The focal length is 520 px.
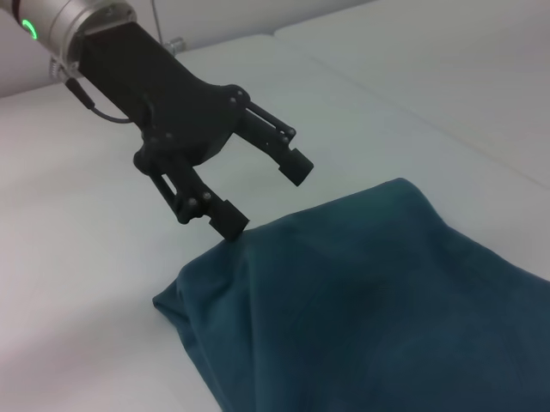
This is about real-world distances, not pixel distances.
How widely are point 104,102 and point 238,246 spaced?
37.6 centimetres

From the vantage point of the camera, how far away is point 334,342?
36.3 cm

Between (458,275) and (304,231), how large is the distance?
132mm

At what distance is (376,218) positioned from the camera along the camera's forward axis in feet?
1.53

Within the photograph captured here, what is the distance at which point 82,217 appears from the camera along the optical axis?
50.7 centimetres

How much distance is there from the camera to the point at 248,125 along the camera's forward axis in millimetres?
363

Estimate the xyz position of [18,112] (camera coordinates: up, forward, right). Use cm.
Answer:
(12.8, 70.6, -35.1)

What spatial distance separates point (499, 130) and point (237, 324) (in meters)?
0.37

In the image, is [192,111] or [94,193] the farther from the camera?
[94,193]

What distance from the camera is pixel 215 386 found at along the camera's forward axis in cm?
34.1

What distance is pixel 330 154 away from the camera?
1.845 ft

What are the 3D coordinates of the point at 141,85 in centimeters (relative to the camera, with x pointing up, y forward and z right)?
(7.9, 33.6, -8.9)

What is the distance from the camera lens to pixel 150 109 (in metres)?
0.33

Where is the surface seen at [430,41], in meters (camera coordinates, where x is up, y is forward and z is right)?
(0.253, 0.795, 0.227)

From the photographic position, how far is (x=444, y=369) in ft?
1.11

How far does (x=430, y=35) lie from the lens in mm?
814

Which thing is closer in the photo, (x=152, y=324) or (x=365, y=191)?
(x=152, y=324)

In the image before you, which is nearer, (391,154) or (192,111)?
(192,111)

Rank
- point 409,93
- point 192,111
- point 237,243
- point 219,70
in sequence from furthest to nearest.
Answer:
1. point 219,70
2. point 409,93
3. point 237,243
4. point 192,111

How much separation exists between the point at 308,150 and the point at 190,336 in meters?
0.27

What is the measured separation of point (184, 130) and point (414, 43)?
1.886ft

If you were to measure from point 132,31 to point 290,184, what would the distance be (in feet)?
0.73

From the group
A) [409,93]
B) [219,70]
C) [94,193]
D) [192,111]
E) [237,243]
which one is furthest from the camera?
[219,70]
